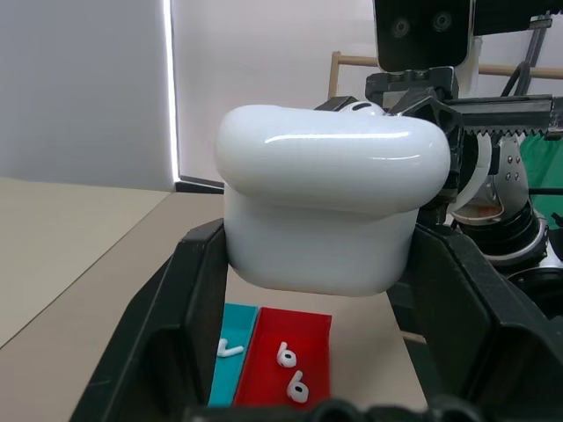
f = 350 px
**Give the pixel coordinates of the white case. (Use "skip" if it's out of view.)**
(x=330, y=201)

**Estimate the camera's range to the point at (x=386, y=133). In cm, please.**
It's roughly 7.3 cm from the lens.

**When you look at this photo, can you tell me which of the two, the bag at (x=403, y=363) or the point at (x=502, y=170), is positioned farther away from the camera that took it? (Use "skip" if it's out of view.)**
skip

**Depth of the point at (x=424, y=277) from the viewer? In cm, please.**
Roughly 8.5 cm.

